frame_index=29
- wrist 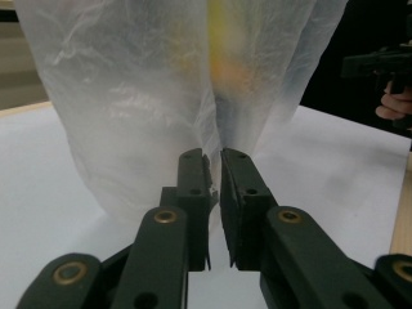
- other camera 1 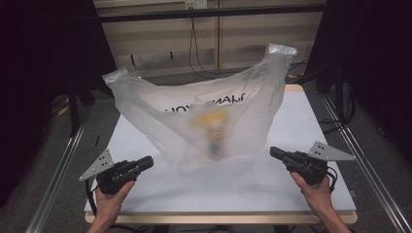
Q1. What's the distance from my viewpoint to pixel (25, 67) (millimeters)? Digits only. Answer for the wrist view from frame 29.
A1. 1379

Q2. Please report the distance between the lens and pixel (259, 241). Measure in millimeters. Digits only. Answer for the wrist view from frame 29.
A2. 78

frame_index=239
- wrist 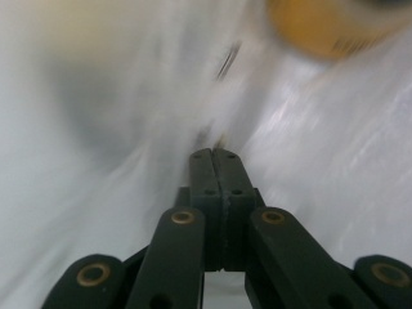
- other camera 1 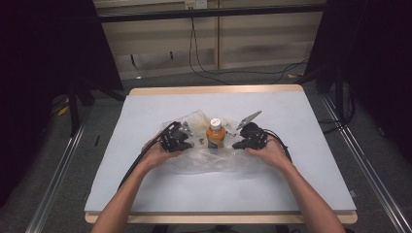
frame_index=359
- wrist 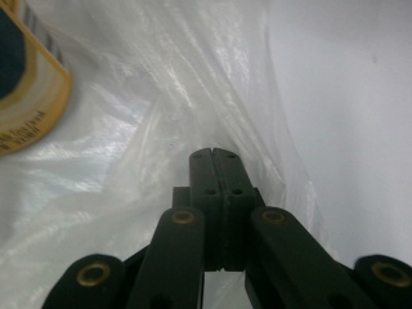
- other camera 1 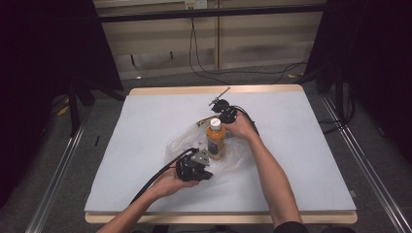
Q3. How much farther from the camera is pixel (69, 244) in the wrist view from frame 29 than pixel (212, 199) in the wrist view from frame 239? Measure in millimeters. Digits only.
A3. 151

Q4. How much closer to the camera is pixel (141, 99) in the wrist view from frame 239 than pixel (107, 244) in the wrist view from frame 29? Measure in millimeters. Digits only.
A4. 93

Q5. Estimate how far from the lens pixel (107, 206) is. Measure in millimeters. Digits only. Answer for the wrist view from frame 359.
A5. 129

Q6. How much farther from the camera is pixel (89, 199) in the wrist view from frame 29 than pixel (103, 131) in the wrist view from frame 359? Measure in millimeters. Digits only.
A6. 142

